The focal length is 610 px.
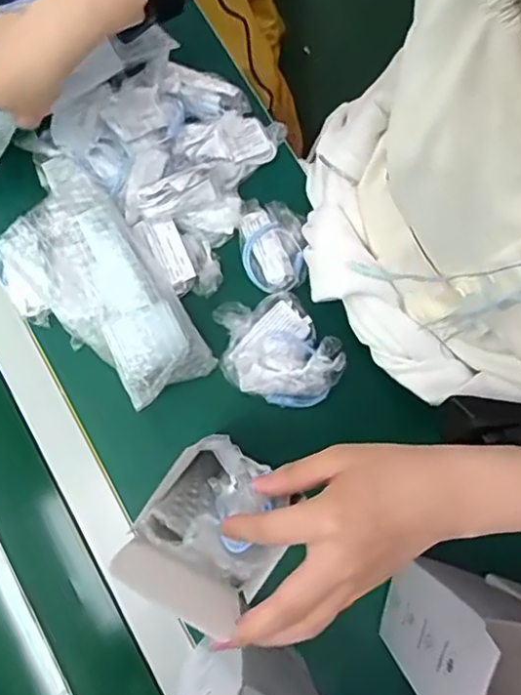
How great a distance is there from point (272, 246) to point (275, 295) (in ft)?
0.147

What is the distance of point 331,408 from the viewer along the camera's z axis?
1.822 ft

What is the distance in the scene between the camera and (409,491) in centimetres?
33.2

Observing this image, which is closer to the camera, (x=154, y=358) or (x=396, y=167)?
(x=396, y=167)

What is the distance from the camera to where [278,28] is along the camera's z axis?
4.212 feet

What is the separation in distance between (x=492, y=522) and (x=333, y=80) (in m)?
1.345

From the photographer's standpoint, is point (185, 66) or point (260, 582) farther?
point (185, 66)

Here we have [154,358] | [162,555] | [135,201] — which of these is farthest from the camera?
[135,201]

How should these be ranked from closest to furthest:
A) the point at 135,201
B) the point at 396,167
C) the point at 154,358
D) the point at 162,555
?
the point at 396,167, the point at 162,555, the point at 154,358, the point at 135,201

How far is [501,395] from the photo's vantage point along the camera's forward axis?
0.444 meters

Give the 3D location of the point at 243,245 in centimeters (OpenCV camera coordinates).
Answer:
(-1.7, -9.6, 56.4)

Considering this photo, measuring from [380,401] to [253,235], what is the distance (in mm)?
189

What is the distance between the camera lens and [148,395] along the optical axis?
0.478 meters

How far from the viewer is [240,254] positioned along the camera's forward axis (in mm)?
566

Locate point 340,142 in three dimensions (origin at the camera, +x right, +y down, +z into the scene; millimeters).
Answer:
(62, -161, 472)

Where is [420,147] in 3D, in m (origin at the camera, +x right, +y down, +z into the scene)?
(0.075, -0.095, 0.289)

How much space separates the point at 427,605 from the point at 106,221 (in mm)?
390

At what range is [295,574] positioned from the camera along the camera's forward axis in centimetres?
32.0

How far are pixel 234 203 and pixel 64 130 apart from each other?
0.555 feet

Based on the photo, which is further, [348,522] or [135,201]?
[135,201]

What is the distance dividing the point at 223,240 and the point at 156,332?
0.127m

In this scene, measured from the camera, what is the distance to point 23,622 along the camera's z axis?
0.517 metres

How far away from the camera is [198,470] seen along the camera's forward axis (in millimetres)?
420
